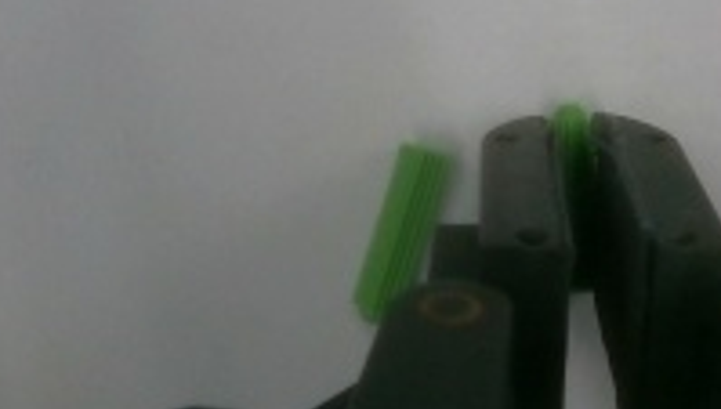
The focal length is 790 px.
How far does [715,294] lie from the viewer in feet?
0.22

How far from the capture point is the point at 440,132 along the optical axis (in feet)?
0.37

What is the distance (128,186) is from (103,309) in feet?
0.06

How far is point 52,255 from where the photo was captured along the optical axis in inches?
5.04

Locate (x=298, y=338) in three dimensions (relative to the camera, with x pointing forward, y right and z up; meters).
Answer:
(0.121, -0.008, -0.019)

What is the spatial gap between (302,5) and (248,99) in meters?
0.02

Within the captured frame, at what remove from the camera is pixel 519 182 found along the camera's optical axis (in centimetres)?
8.1

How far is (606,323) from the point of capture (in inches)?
3.31

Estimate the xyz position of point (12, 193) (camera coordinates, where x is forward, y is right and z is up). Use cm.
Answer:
(12.8, -5.1, 0.2)

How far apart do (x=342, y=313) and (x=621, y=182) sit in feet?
0.17

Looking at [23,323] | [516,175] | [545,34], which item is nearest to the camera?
[516,175]

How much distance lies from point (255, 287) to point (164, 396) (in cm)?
2.1

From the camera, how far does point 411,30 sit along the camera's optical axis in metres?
0.11

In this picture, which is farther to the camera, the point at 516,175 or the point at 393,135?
the point at 393,135

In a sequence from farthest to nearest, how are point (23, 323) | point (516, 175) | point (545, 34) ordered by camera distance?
1. point (23, 323)
2. point (545, 34)
3. point (516, 175)

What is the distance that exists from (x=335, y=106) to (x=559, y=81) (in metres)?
0.03

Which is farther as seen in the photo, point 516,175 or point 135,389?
point 135,389

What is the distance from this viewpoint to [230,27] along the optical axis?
4.66 inches

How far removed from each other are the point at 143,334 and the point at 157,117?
3.2 cm

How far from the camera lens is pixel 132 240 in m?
0.12

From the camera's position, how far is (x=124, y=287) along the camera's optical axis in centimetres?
12.6

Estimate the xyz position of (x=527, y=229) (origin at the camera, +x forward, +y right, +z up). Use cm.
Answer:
(7.2, 1.6, -0.2)

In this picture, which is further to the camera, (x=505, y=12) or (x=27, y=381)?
(x=27, y=381)
